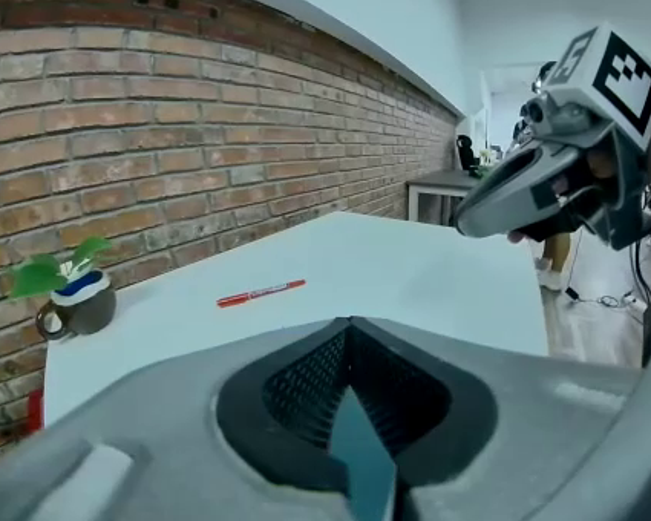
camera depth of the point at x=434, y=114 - 169.7 centimetres.
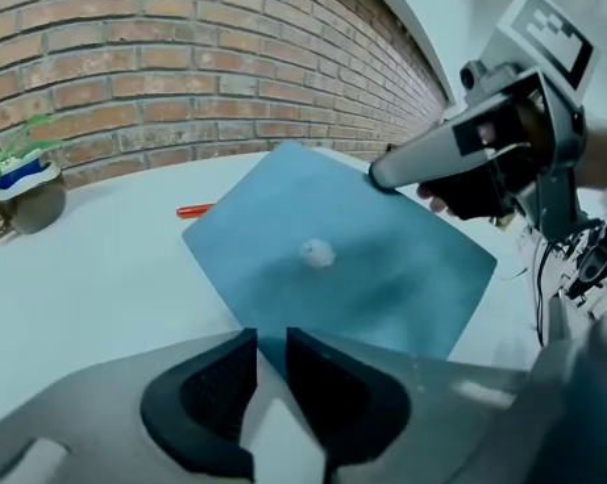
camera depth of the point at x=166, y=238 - 16.9 centimetres.
